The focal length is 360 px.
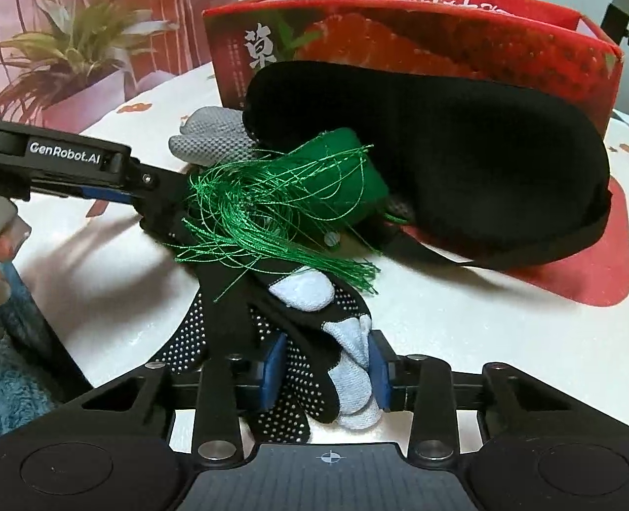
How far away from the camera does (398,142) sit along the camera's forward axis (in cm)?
18.8

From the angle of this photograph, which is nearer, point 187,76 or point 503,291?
point 503,291

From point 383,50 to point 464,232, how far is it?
0.122m

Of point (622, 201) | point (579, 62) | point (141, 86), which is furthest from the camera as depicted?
point (141, 86)

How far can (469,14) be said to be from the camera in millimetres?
156

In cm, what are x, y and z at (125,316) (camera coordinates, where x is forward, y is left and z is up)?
(20.0, 11.4, -3.7)

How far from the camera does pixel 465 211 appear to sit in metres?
0.181

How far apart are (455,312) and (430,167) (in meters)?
0.075

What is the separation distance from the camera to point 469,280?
0.190m

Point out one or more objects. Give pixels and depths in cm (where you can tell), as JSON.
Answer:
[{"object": "green tasselled pouch", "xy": [325, 191], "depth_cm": 18.2}, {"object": "potted plant", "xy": [71, 53], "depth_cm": 37.1}, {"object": "black dotted glove", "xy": [290, 344]}, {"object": "black sleep mask", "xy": [432, 162], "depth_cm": 17.7}]

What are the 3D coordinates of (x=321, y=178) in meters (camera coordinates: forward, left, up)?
(0.183, -0.003, 0.038)

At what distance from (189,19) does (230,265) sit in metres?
0.540

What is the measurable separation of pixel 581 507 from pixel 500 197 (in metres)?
0.155

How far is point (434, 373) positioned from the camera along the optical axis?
0.083m

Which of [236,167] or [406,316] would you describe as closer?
[406,316]

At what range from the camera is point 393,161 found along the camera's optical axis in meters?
0.199

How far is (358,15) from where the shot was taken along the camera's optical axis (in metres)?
0.191

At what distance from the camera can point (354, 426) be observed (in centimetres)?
12.6
